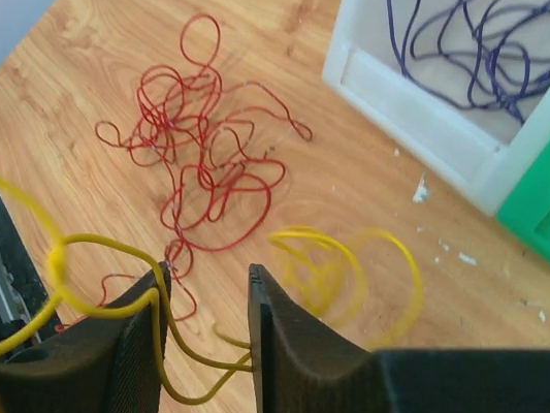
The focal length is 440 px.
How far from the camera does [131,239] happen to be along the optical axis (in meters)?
0.313

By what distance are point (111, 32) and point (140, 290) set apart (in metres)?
0.387

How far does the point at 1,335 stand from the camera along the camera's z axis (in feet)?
1.064

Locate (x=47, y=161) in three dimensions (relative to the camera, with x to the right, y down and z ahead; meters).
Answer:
(-0.209, -0.041, 0.388)

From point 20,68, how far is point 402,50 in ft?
1.393

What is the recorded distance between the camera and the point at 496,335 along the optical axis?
207 mm

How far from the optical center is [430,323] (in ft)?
0.717

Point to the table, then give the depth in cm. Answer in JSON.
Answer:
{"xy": [207, 169], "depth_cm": 30.9}

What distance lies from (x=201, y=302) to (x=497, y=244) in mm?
164

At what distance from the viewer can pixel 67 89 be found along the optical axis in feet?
1.376

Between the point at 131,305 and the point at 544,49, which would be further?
the point at 544,49

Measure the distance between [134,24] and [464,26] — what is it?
0.291 m

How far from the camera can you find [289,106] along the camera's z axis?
0.302 m

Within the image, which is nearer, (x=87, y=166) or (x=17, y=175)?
(x=87, y=166)

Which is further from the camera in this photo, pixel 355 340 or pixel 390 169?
pixel 390 169

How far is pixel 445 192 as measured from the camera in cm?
24.0

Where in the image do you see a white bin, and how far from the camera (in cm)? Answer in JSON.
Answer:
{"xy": [414, 107], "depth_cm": 21.9}

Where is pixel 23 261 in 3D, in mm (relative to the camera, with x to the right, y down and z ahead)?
(-226, 50, 374)

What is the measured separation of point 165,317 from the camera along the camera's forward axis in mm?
124
